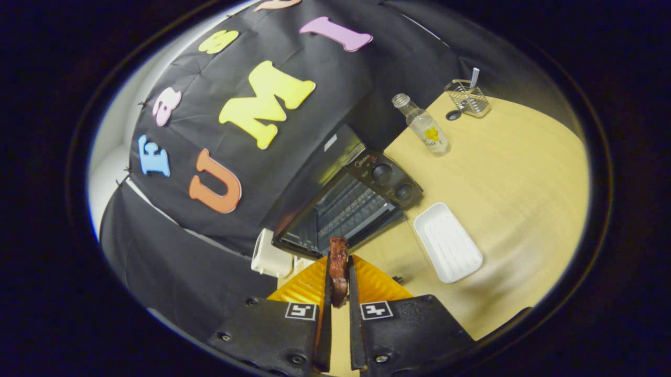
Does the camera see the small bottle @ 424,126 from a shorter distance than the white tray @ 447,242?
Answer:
No.
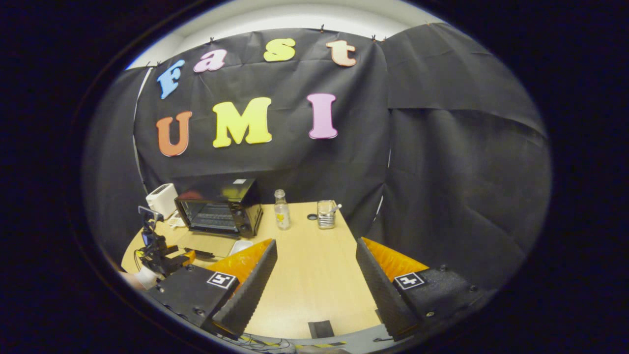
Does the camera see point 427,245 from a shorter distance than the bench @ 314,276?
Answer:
No.
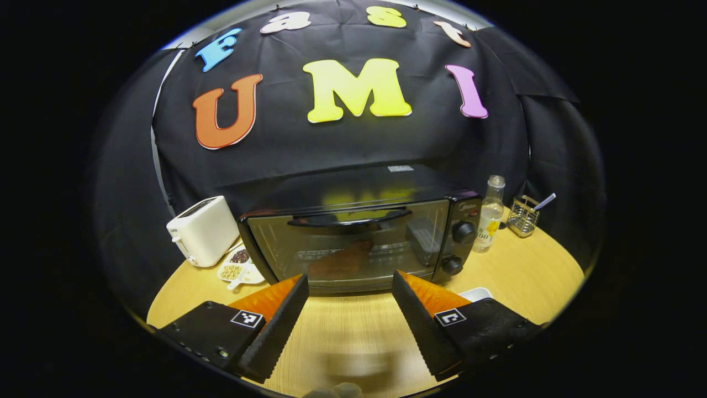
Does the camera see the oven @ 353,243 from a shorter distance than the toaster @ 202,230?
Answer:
Yes.
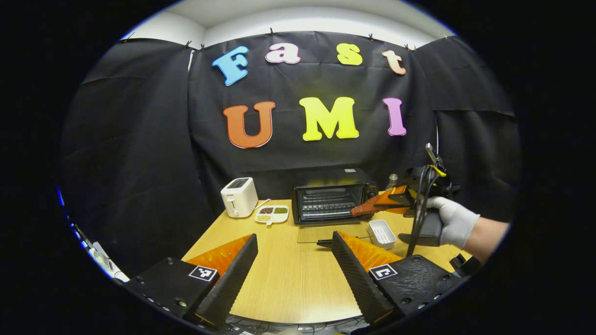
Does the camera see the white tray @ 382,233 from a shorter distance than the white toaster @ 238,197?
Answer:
Yes.
